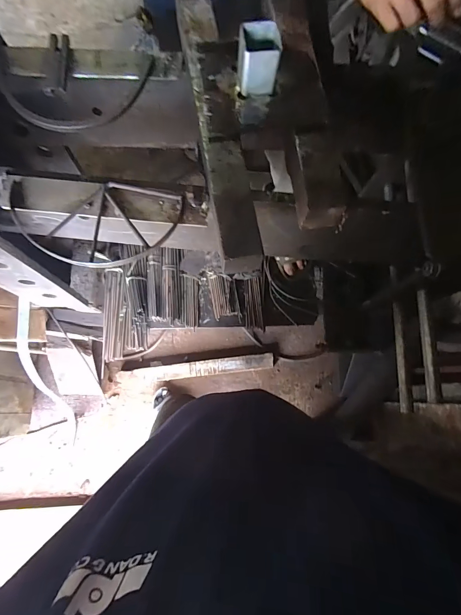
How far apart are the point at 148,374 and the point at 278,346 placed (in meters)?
0.543

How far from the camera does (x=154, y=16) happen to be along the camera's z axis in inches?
30.31

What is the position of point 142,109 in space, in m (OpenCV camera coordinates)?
(-0.161, -0.360, 0.622)

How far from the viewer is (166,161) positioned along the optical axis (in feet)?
5.258

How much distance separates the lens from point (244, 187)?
0.419 metres

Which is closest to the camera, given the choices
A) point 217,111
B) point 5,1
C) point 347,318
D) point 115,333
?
point 217,111

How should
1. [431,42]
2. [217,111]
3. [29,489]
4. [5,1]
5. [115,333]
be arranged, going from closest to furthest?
[217,111], [431,42], [115,333], [29,489], [5,1]

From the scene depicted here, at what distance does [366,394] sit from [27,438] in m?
1.298

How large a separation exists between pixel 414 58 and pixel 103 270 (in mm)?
856

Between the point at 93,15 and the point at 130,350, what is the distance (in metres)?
1.832

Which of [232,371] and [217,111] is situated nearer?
[217,111]

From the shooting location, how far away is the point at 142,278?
0.981 m

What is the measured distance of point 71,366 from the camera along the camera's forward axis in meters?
1.154

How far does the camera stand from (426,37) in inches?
20.02

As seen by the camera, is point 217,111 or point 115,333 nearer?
point 217,111

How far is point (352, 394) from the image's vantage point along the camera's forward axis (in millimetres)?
1212

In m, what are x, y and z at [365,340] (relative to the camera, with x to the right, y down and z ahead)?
(0.425, 0.106, 1.043)

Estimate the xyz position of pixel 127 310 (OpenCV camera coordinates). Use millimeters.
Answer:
(-303, 13, 967)

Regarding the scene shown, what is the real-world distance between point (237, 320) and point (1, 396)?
2.719 ft

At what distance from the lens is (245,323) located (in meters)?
1.007

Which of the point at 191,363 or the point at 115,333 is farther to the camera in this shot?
the point at 191,363

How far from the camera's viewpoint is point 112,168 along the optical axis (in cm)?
157.2

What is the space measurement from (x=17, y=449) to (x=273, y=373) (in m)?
1.050
